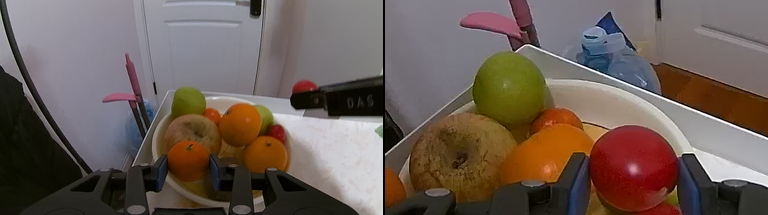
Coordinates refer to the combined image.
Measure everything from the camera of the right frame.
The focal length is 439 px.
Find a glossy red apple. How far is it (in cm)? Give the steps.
Pixel: (634, 167)
Edge pixels: (605, 133), (660, 201)
Apparent span = √((660 - 605)² + (201 - 133)²) = 87 px
True span ≈ 2.8 cm
Depth = focal length · true span / apparent span = 439 · 2.8 / 87 = 14.1 cm
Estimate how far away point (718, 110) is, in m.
1.39
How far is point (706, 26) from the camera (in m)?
1.38
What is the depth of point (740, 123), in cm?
134.0
